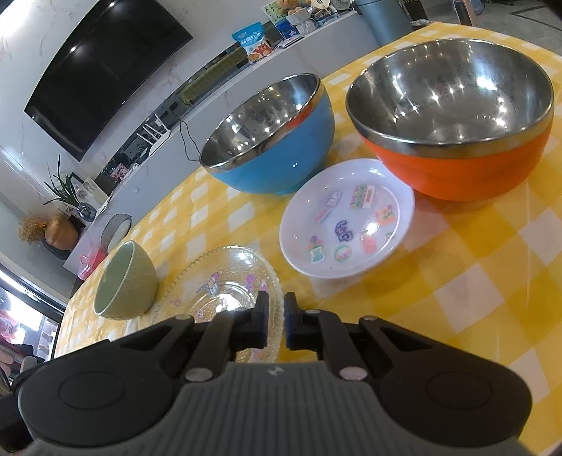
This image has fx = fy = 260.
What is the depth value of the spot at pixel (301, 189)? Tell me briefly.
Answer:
Maybe 205mm.
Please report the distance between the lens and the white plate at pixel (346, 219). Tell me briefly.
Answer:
About 180mm from the camera.
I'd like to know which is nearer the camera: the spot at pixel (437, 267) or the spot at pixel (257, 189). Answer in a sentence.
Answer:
It's the spot at pixel (437, 267).
